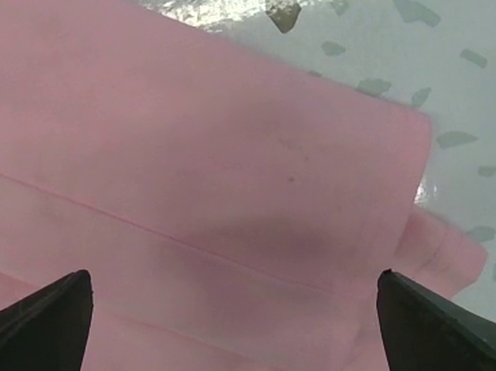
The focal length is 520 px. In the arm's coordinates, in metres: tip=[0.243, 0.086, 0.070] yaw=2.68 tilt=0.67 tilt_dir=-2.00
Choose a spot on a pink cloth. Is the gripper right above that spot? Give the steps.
Pink cloth: at (19, 129)
Going straight down, the gripper lands at: (237, 246)
Error right in the picture: about -0.079 m
Error up in the picture: about 0.044 m
Picture right, in the arm's axes = (cos(yaw), sin(yaw)) = (cos(2.68), sin(2.68)) = (-0.895, 0.445)
Picture up, in the arm's axes = (-sin(yaw), cos(yaw)) = (-0.445, -0.895)
Move = error right * picture right + error up * picture up = -0.079 * (-0.895, 0.445) + 0.044 * (-0.445, -0.895) = (0.051, -0.075) m
New position = tip + move = (0.243, 0.086) + (0.051, -0.075) = (0.294, 0.011) m
Length of the move = sqrt(0.051^2 + (-0.075)^2) = 0.091 m
Lined up (within 0.02 m)? 0.091 >= 0.02, so no
